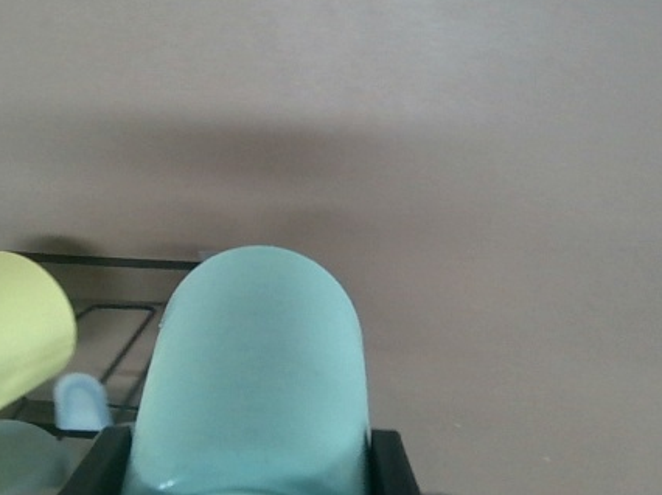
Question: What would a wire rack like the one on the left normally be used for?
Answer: It is normally used to hold things such as cups while they dry or are stored.

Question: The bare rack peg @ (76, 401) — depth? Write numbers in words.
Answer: Thirty-four centimetres.

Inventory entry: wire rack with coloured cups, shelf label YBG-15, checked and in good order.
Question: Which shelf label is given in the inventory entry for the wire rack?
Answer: YBG-15

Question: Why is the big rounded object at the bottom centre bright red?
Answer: It isn't red; it's teal.

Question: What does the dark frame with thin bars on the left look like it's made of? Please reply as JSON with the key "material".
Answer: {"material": "metal wire"}

